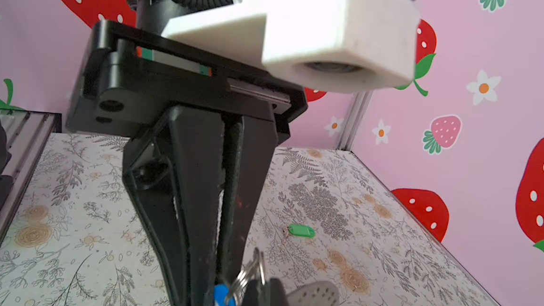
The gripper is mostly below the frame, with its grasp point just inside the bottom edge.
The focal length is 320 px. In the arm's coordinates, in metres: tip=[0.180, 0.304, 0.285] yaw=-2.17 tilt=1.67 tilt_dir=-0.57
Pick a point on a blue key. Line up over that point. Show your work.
Blue key: at (222, 305)
Going straight down, the gripper lands at: (262, 299)
Gap right in the picture: about -0.007 m
Gap up in the picture: about 0.014 m
Picture right, in the arm's axes = (cos(yaw), sin(yaw)) = (cos(-2.17), sin(-2.17)) = (-0.564, -0.826)
Picture up, in the arm's axes = (-sin(yaw), cos(yaw)) = (0.826, -0.564)
Move = gap right * picture right + gap up * picture up = -0.007 * (-0.564, -0.826) + 0.014 * (0.826, -0.564) = (0.016, -0.002) m
Target = tip + move = (0.180, 0.304) + (0.016, -0.002) = (0.196, 0.302) m
Length of the move = sqrt(0.016^2 + (-0.002)^2) = 0.016 m
Lined up before the move (within 0.02 m)? 0.016 < 0.02, so yes
